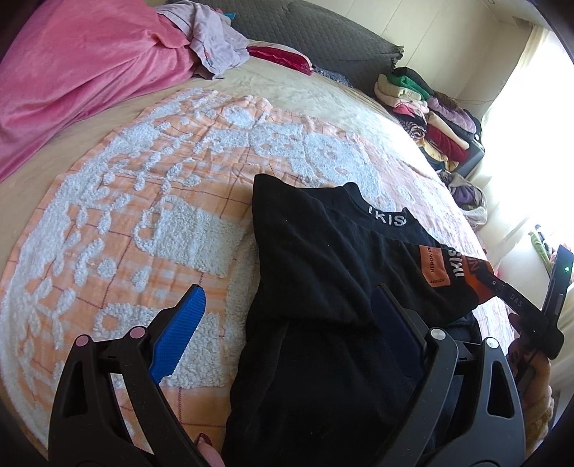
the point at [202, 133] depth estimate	0.321 m
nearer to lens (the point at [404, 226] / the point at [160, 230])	the point at [160, 230]
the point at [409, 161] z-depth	0.675 m
